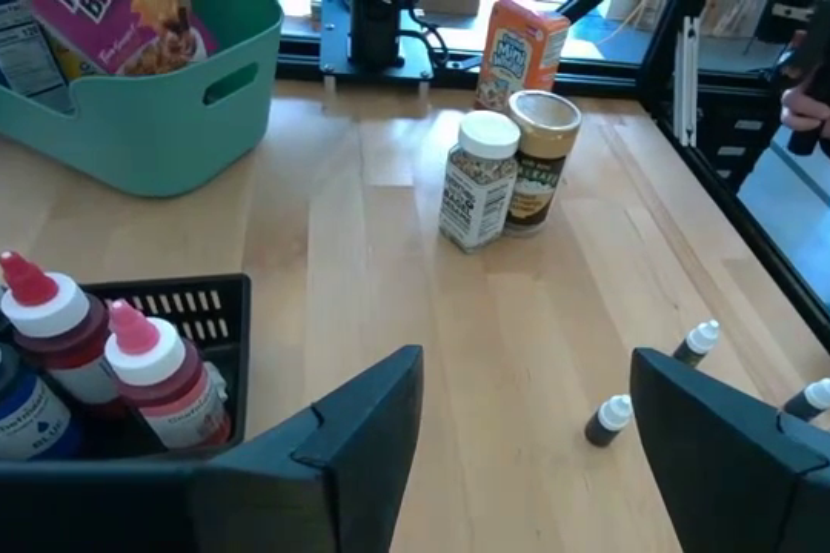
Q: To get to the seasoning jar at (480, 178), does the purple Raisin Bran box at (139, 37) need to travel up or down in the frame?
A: down
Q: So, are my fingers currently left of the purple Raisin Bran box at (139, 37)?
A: no
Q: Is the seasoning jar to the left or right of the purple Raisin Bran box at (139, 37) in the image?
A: right
